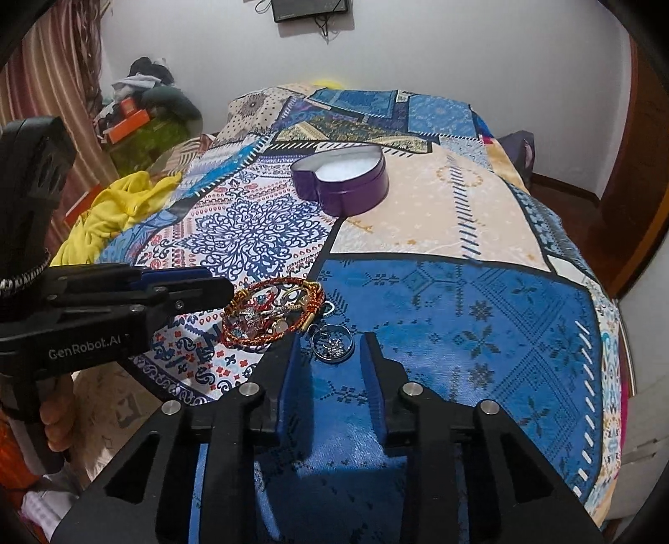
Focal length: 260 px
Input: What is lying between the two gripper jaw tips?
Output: A round metal ring-like piece of jewelry
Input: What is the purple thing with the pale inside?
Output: It is a heart-shaped container, like an open box or tin.
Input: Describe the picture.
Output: A gripper reaches toward a pile of bracelets and other jewelry on a bed with a patchwork-patterned cover, with a purple container nearby and clothes in the background.
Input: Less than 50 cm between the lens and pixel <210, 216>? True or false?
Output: true
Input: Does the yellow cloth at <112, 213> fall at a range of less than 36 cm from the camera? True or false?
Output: false
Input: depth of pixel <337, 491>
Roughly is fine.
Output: 7 cm
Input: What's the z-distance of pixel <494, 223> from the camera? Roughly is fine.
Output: 17 cm
